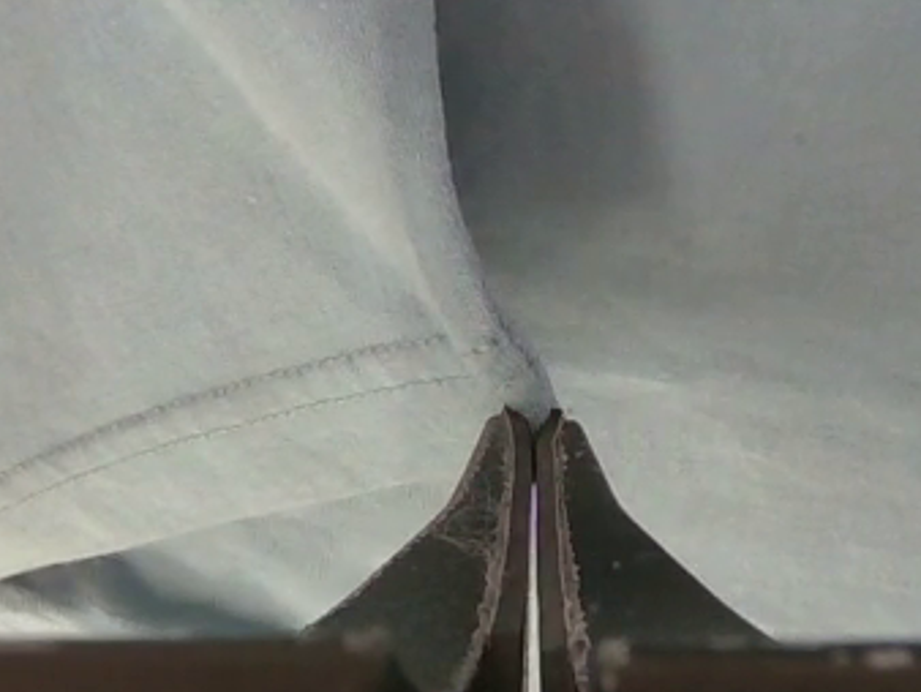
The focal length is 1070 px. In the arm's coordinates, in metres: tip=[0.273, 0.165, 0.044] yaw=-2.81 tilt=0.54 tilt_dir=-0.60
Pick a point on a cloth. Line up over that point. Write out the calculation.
Cloth: at (916, 102)
Spot straight below the gripper: (608, 335)
Error right in the image ≈ 0.044 m
Error up in the image ≈ 0.044 m
Image right, in the arm's axes = (cos(yaw), sin(yaw)) = (cos(-2.81), sin(-2.81)) = (-0.946, -0.326)
Image up, in the arm's axes = (-sin(yaw), cos(yaw)) = (0.326, -0.946)
Move = error right × image right + error up × image up = 0.044 × (-0.946, -0.326) + 0.044 × (0.326, -0.946) = (-0.027, -0.056) m
New position = tip + move = (0.273, 0.165) + (-0.027, -0.056) = (0.246, 0.109) m
Length of the move = √((-0.027)² + (-0.056)²) = 0.062 m
Lined up already (within 0.02 m)? 0.062 ≥ 0.02, so no
